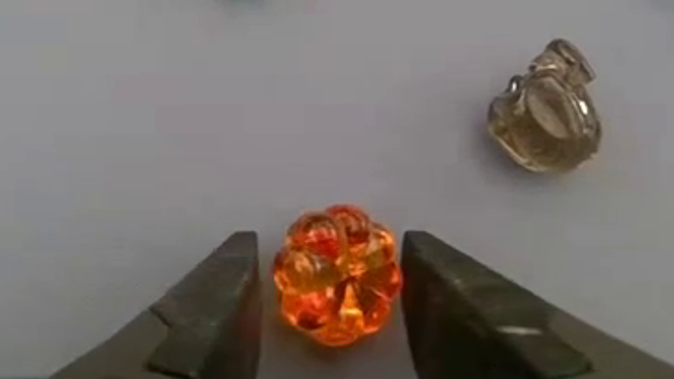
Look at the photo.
Which is nearer in depth, the orange pumpkin @ (x=334, y=276) or the spot at (x=673, y=32)?
1) the orange pumpkin @ (x=334, y=276) 2) the spot at (x=673, y=32)
Answer:
1) the orange pumpkin @ (x=334, y=276)
The spot at (x=341, y=183) closer than 3 inches to the lens?
1) Yes 2) No
Answer:
2) No
What distance separates the spot at (x=67, y=237) from the camera?
1) 2.2 inches 2) 1.2 inches 3) 4.1 inches
Answer:
3) 4.1 inches
Is the separation between the spot at (x=563, y=204) and the camera under 10 inches?
1) No 2) Yes
Answer:
2) Yes
At what distance from the camera does the spot at (x=480, y=281) appear?
1) 3.4 inches 2) 5.3 inches 3) 12.9 inches 4) 8.2 inches
Answer:
1) 3.4 inches
